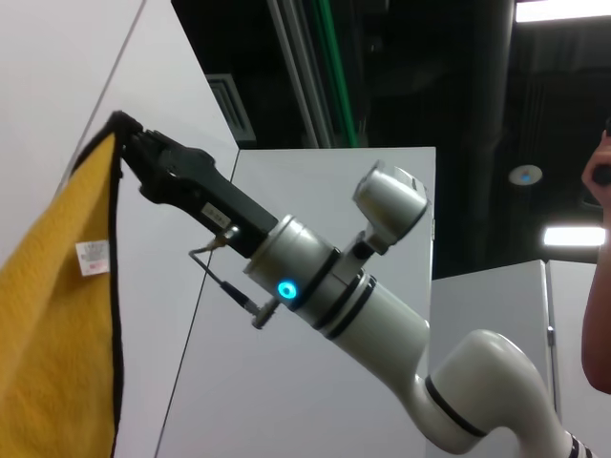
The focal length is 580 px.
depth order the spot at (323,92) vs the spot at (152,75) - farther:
spot at (323,92)
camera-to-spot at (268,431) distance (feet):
2.9
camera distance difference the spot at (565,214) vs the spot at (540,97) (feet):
3.3
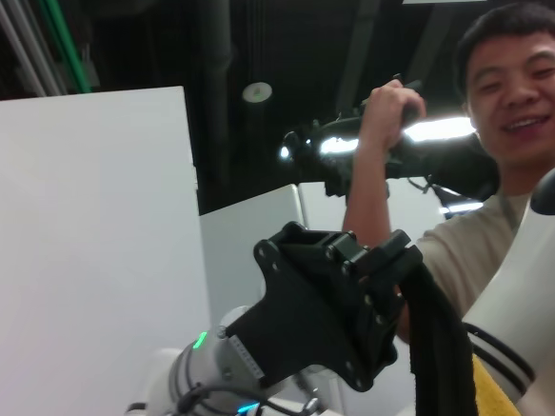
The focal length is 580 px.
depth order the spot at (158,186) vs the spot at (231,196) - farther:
spot at (231,196)
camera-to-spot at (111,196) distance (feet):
3.0
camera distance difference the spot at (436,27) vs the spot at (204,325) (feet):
8.6
